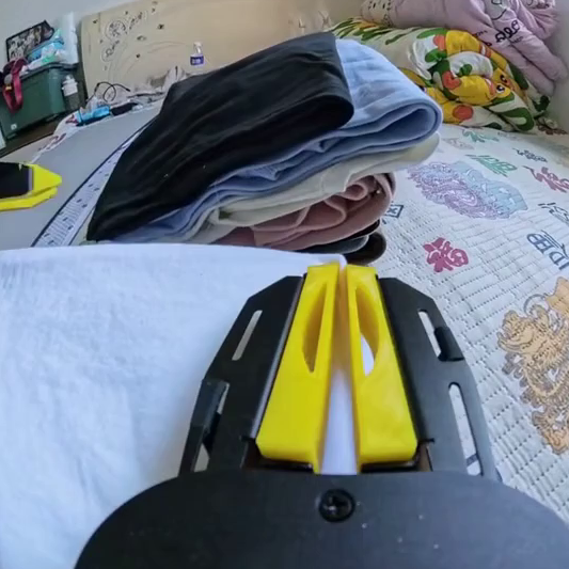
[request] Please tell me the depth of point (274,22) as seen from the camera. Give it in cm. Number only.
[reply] 192.7
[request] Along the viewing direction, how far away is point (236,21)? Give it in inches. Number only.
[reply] 73.7
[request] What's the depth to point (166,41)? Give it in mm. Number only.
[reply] 1843
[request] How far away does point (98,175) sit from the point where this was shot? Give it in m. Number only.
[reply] 0.771
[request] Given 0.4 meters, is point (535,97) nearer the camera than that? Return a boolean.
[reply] False
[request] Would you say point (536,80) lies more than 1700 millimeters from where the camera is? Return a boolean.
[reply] False
